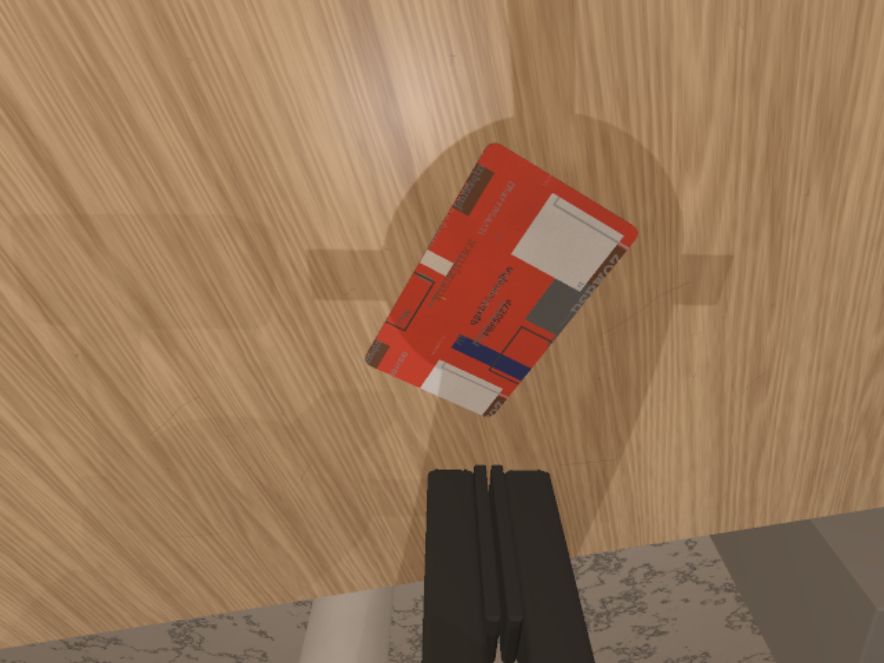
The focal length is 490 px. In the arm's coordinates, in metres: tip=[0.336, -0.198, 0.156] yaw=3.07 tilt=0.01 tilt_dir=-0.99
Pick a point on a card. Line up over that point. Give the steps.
Card: at (497, 282)
Spot straight below the gripper: (470, 310)
Error right in the picture ≈ 0.008 m
Error up in the picture ≈ 0.011 m
Picture right, in the arm's axes = (cos(yaw), sin(yaw)) = (cos(3.07), sin(3.07)) = (-0.997, 0.072)
Picture up, in the arm's axes = (-sin(yaw), cos(yaw)) = (-0.072, -0.997)
Move = error right * picture right + error up * picture up = 0.008 * (-0.997, 0.072) + 0.011 * (-0.072, -0.997) = (-0.009, -0.010) m
New position = tip + move = (0.336, -0.198) + (-0.009, -0.010) = (0.327, -0.208) m
Length of the move = sqrt((-0.009)^2 + (-0.010)^2) = 0.013 m
Already lined up (within 0.02 m)? 0.013 < 0.02, so yes
